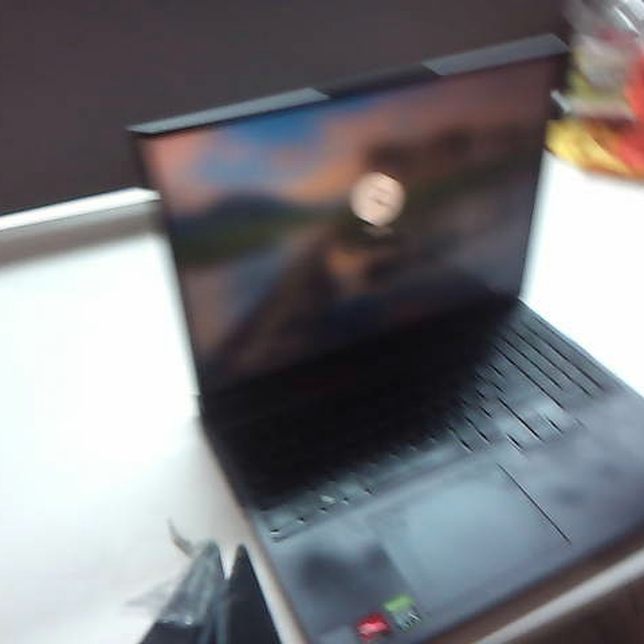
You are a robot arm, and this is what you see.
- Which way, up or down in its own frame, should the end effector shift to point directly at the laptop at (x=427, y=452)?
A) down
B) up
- A
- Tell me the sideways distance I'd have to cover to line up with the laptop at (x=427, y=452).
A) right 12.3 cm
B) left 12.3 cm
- A
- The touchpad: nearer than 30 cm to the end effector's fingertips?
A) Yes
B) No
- B
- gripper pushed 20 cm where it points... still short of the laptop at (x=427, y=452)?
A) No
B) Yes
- B
